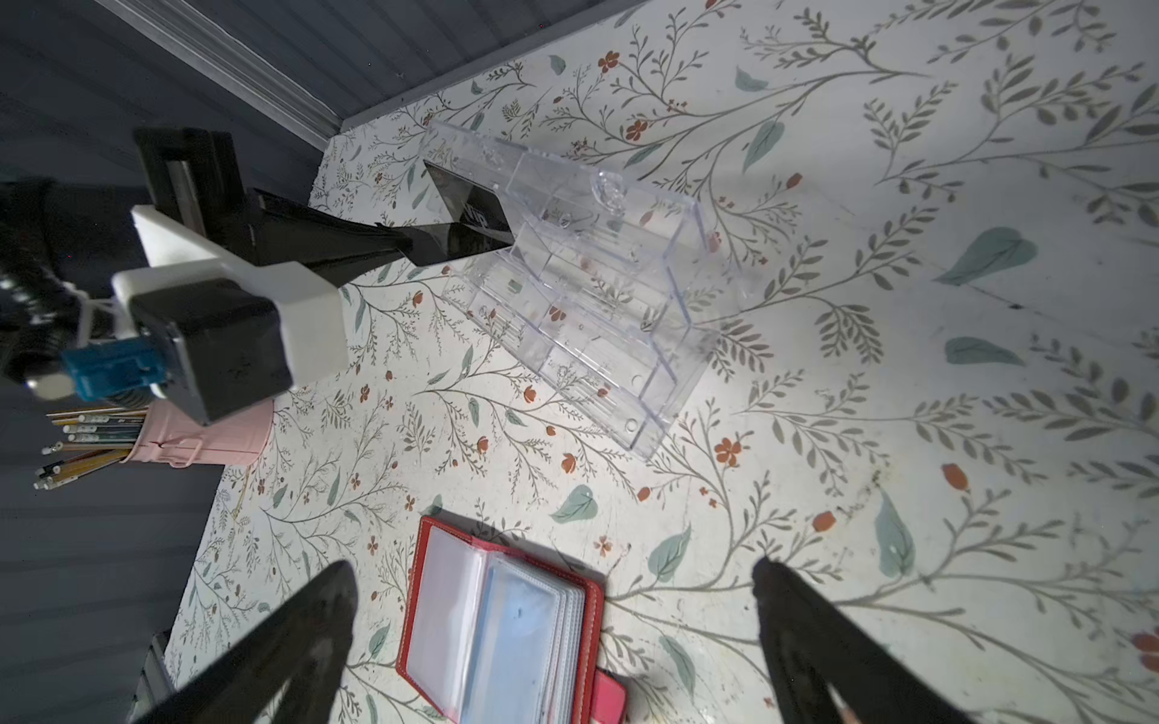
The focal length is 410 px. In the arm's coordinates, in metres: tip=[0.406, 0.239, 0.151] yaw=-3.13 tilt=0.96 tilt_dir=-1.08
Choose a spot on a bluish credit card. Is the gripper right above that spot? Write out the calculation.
Bluish credit card: pixel (521, 633)
Where the gripper would land: (713, 551)
Gap right in the picture ≈ -0.113 m
Gap up in the picture ≈ -0.047 m
Picture right, in the arm's axes = (cos(yaw), sin(yaw)) = (cos(-3.13), sin(-3.13)) = (-1.000, -0.012)
Picture up, in the arm's axes = (-sin(yaw), cos(yaw)) = (0.012, -1.000)
Move = gap right × picture right + gap up × picture up = -0.113 × (-1.000, -0.012) + (-0.047) × (0.012, -1.000) = (0.112, 0.048) m
Goal = tip + move = (0.406, 0.239) + (0.112, 0.048) = (0.518, 0.287) m
Distance to move = √(0.112² + 0.048²) = 0.122 m
Lined up (within 0.02 m)? 0.122 ≥ 0.02, so no
